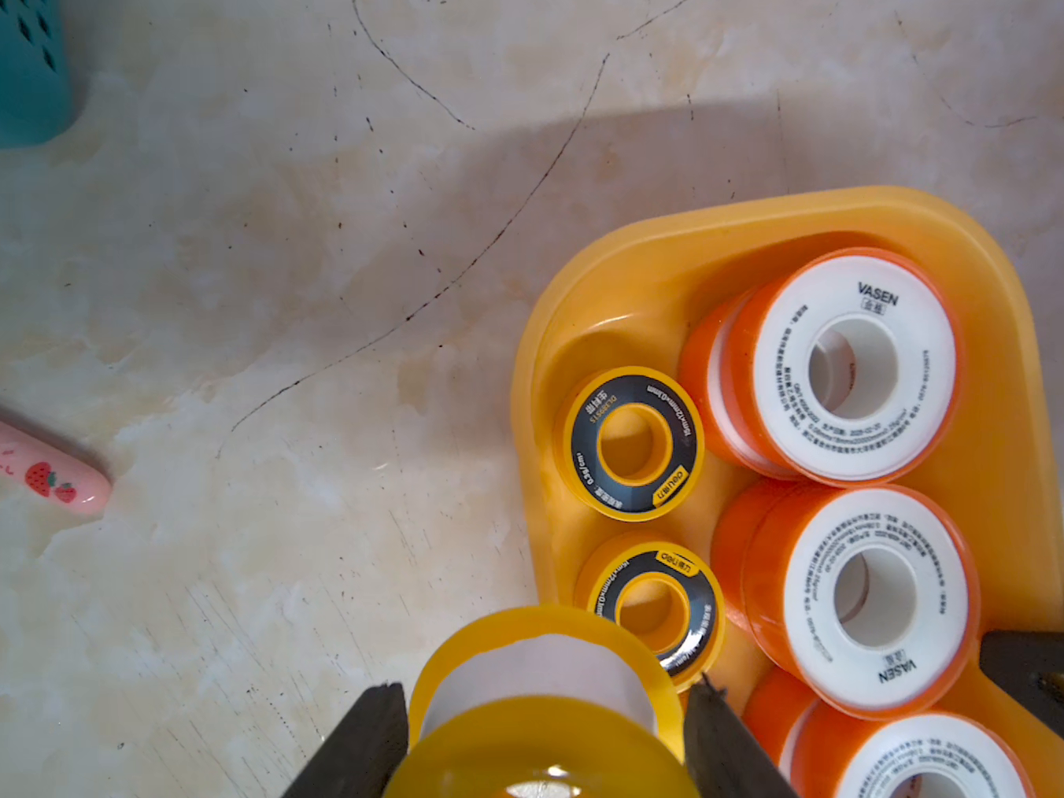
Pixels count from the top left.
From the image, the width of the small roll at (x=629, y=424) is estimated at 2.1 inches.
